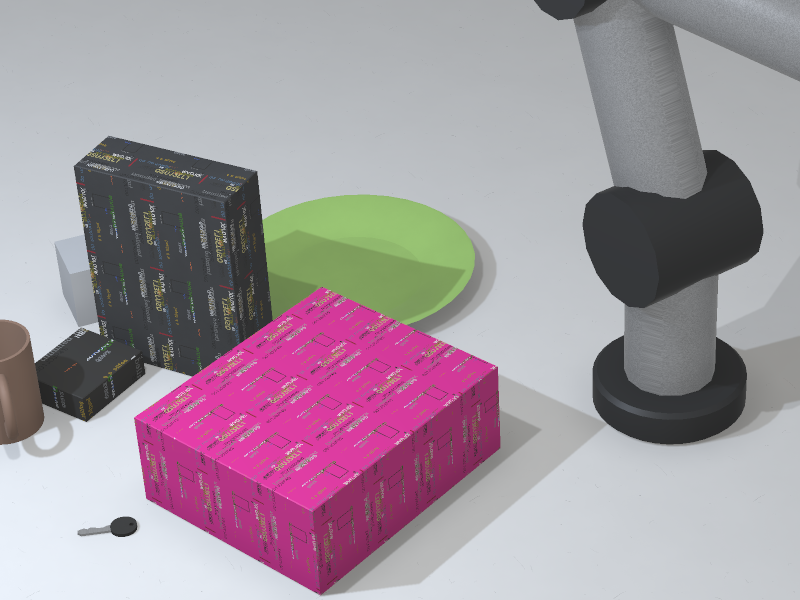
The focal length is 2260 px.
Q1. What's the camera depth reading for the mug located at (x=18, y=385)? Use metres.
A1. 2.0 m

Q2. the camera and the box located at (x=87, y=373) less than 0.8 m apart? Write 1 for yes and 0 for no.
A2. 0

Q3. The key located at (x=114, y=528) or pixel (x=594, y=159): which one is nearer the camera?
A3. The key located at (x=114, y=528)

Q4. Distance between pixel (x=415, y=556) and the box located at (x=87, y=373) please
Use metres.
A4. 0.4 m

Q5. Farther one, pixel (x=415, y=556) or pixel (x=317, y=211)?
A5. Pixel (x=317, y=211)

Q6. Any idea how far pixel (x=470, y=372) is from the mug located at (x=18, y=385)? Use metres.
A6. 0.4 m

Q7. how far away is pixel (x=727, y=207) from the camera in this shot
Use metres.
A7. 1.9 m

